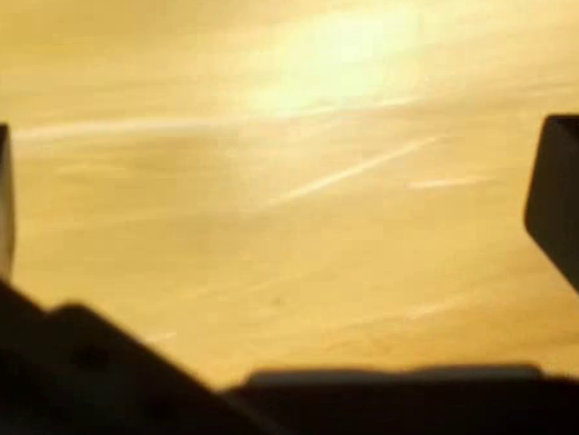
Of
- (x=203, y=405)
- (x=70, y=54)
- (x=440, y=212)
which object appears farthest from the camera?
(x=440, y=212)

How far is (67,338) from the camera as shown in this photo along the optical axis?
0.092 meters

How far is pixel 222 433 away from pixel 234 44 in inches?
12.08

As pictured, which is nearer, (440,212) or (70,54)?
(70,54)

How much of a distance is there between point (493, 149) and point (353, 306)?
0.348 ft

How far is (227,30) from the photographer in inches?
14.56

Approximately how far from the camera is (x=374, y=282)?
0.491 metres

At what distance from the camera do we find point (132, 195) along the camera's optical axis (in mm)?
400

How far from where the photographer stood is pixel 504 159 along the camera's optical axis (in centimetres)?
46.8

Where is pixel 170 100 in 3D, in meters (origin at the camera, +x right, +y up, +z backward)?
(-0.048, 0.047, -0.377)

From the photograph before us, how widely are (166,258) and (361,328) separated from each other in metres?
0.128

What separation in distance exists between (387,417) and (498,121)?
1.224 feet

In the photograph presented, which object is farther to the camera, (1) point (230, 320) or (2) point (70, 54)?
(1) point (230, 320)

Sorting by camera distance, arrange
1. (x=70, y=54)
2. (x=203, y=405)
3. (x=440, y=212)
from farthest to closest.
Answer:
(x=440, y=212) > (x=70, y=54) > (x=203, y=405)

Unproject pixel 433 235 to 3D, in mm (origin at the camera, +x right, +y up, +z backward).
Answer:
(69, -8, -483)

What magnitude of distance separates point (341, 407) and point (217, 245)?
0.345 m

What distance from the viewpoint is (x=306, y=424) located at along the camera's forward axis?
0.092 m

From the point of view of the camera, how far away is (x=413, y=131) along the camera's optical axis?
0.436 metres

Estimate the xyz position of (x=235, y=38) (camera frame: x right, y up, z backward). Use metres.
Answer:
(-0.021, 0.071, -0.373)

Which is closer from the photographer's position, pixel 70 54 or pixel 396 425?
pixel 396 425

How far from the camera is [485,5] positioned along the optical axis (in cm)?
40.9

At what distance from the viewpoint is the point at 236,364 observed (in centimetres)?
50.1
